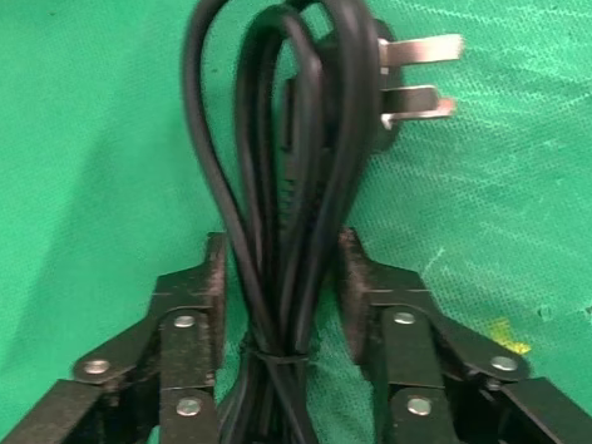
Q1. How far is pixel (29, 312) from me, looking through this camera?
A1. 6.8 in

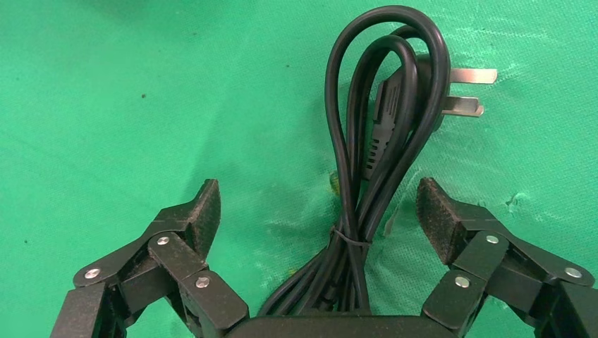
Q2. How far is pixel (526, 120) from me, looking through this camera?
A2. 5.7 in

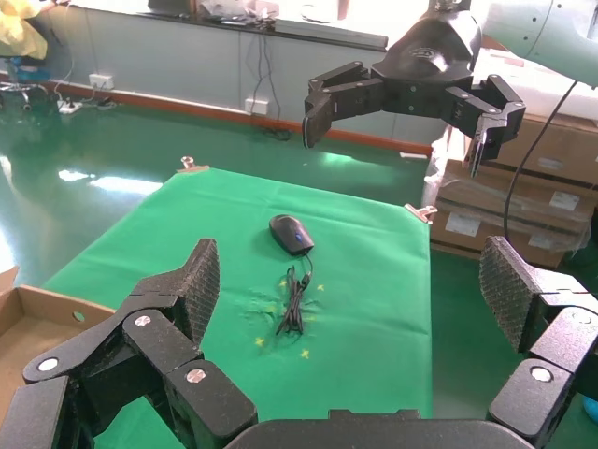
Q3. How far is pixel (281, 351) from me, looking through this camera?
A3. 21.4 in

